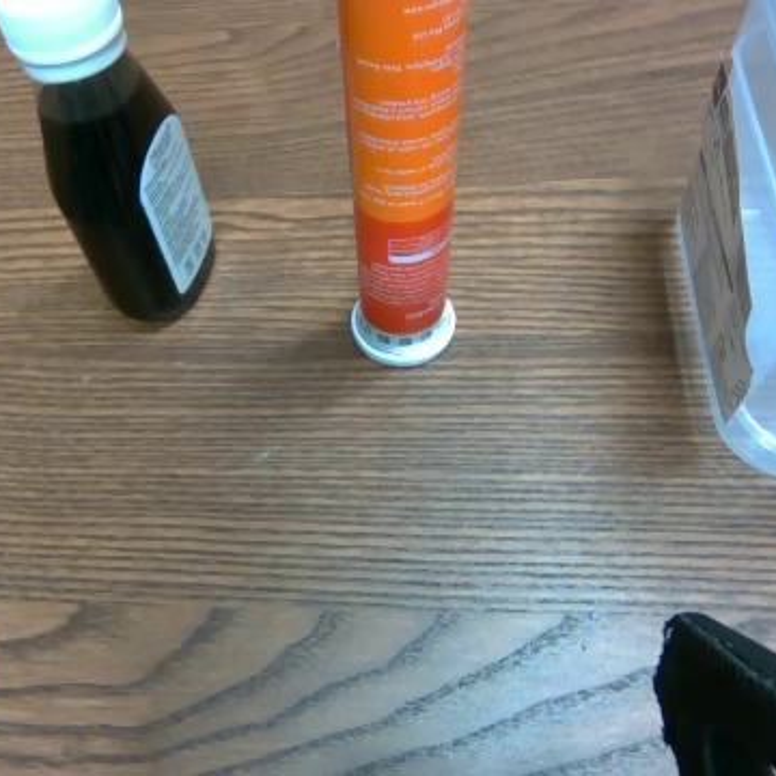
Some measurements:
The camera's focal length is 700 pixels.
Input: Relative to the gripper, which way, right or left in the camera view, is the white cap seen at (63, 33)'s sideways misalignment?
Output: left
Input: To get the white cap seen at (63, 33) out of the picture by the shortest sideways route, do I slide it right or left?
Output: left
